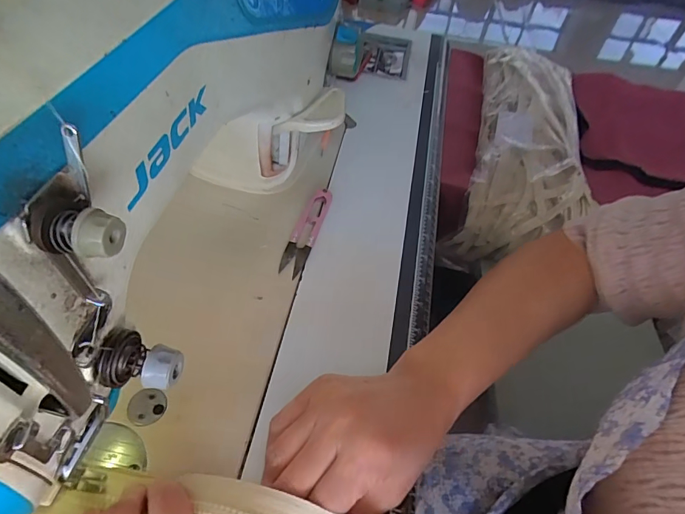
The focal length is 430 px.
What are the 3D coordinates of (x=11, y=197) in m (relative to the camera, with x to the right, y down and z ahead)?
(-0.094, -0.017, 0.123)

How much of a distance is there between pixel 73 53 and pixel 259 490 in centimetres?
20.5

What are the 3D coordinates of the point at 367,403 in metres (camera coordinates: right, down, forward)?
(0.014, 0.081, 0.240)

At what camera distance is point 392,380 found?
269mm

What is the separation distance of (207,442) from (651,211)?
0.343 metres

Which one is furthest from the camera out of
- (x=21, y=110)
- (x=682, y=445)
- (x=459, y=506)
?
(x=459, y=506)

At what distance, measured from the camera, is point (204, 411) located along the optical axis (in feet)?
0.959

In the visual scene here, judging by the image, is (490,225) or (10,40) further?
(490,225)

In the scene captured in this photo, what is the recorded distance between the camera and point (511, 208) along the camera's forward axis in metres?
0.680

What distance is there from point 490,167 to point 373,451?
587 mm

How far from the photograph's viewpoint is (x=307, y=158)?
445mm

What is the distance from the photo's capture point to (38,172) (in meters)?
0.131

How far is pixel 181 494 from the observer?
223 mm

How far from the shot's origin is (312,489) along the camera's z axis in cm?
21.6

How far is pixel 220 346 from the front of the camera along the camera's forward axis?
0.321m

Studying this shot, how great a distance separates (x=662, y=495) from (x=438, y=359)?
0.424 feet

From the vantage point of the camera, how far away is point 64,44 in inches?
6.02

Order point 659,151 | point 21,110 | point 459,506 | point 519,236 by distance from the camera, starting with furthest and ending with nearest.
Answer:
1. point 659,151
2. point 519,236
3. point 459,506
4. point 21,110

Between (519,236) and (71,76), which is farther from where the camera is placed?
(519,236)

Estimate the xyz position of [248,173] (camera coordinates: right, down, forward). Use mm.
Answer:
(-88, -78, 405)

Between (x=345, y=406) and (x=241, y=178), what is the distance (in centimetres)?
25.4

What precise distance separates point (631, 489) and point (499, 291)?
0.482ft

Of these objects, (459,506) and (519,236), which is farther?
(519,236)
